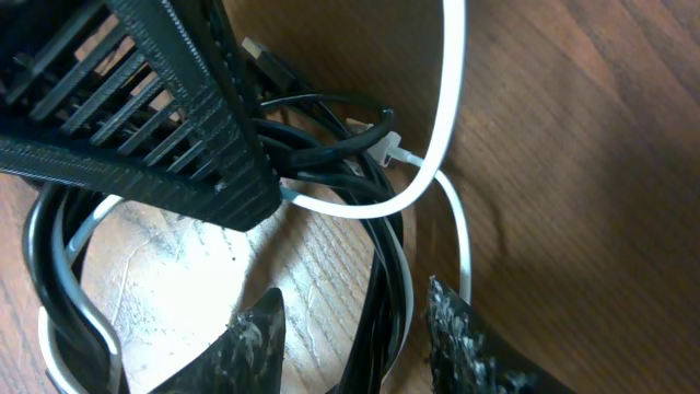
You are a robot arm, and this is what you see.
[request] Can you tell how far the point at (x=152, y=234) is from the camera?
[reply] 16.2 cm
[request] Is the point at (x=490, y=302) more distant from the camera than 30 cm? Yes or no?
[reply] no
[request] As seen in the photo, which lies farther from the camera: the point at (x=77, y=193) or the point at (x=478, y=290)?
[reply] the point at (x=478, y=290)
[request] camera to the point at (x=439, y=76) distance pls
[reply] 15.0 cm
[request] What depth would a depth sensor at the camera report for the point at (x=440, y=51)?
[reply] 15.1 cm
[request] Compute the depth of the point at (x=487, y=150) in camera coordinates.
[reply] 14.3 cm
